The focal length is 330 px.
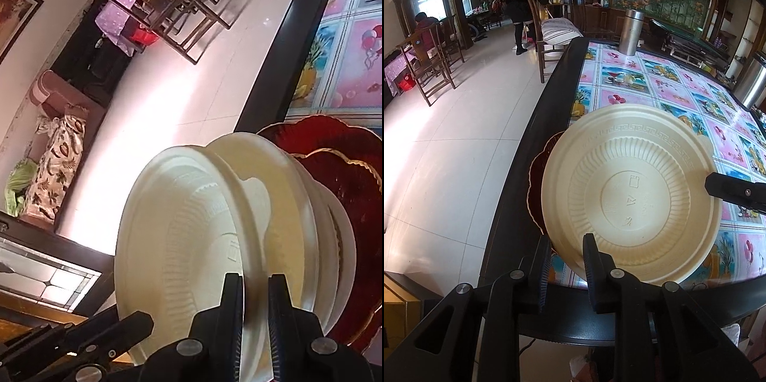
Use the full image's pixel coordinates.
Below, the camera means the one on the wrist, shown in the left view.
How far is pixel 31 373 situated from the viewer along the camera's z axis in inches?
7.05

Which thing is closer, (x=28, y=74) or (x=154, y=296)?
(x=154, y=296)

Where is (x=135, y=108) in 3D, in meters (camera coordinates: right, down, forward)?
(-0.548, -0.783, 3.045)

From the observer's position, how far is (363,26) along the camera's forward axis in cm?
29.4

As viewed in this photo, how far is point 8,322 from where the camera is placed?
97.7 cm

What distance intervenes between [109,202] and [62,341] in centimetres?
247.6

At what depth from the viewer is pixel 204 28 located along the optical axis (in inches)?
99.13

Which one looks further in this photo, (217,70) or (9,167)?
(9,167)

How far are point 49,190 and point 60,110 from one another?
1011mm

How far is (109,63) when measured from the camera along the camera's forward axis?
3.92m

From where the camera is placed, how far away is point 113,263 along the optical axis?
1910mm

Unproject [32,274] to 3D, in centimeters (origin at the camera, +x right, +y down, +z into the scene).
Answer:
(-99.4, 49.6, 180.8)

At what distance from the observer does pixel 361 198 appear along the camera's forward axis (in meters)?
0.21

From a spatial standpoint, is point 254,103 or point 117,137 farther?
point 117,137

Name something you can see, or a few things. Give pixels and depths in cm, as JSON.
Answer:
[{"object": "cream plastic bowl", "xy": [178, 236], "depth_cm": 20.9}]

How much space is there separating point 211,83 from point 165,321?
2.08m

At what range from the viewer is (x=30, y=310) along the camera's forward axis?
1.13m
